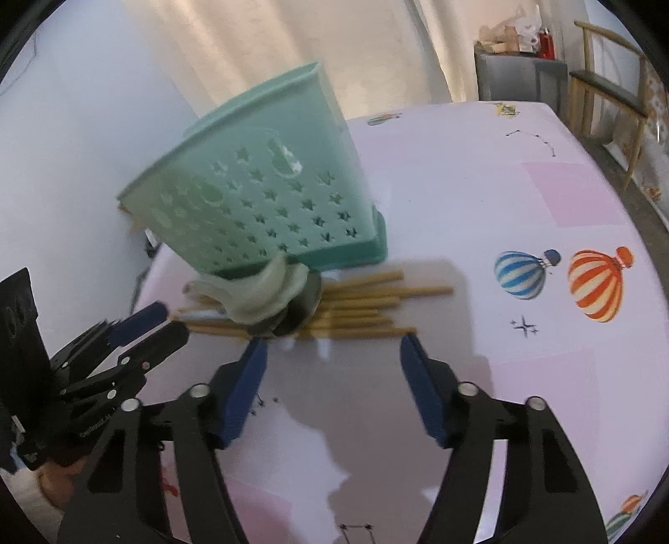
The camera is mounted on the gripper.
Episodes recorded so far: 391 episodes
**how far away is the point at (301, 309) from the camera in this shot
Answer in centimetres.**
17.2 centimetres

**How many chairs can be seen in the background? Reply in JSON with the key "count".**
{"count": 1}

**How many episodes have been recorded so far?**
So far, 391 episodes have been recorded.

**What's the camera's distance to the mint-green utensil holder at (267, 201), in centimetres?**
16.6 centimetres

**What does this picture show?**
A gripper reaches over a table with a patterned cloth, where a plastic basket is tipped over beside a bunch of utensils with wooden handles, while another gripper is visible at the left.

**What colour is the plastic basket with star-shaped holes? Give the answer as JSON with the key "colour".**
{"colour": "mint green"}

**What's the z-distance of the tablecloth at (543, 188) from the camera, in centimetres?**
17.8 centimetres

